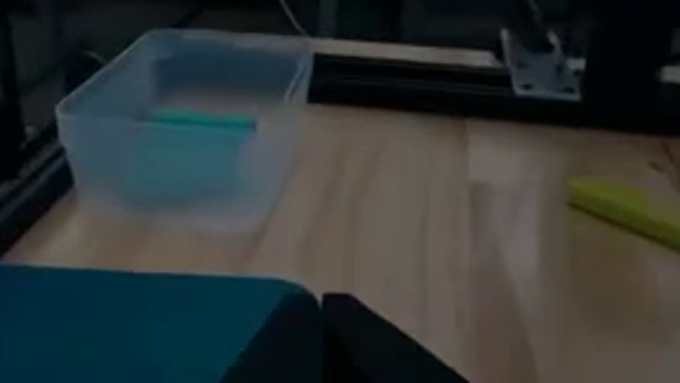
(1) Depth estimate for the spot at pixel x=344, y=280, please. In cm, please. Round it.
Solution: 40 centimetres.
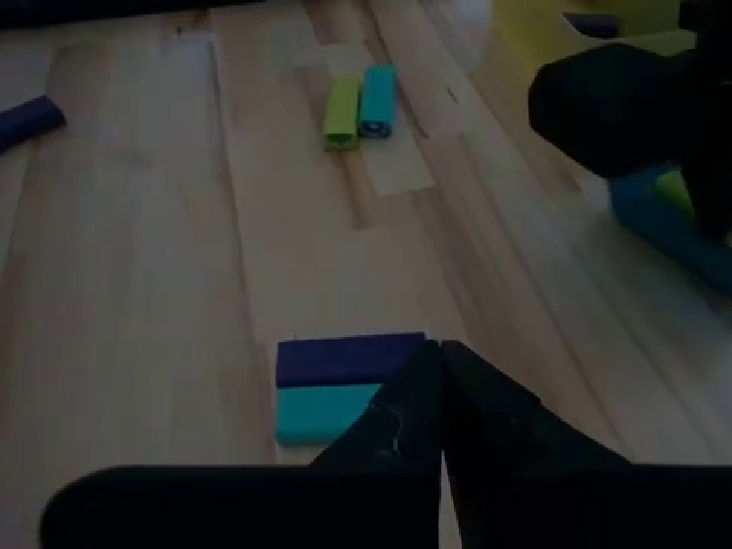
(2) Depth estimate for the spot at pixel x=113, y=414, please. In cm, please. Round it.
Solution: 25 centimetres.
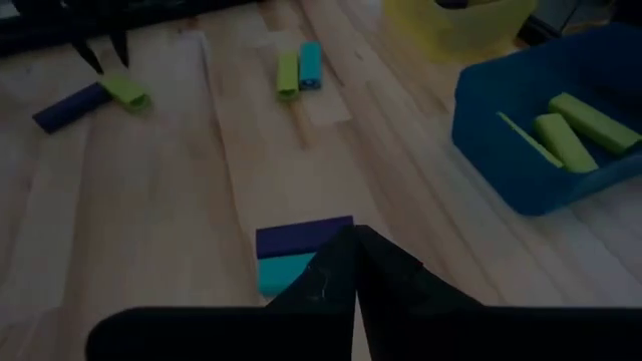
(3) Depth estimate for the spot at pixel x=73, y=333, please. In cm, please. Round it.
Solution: 23 centimetres.
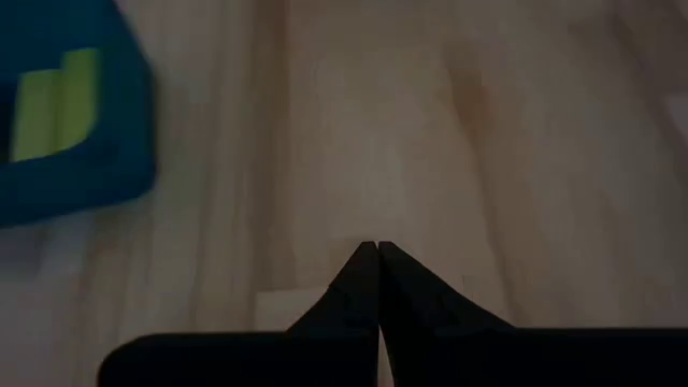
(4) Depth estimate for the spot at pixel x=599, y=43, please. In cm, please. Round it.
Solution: 25 centimetres.
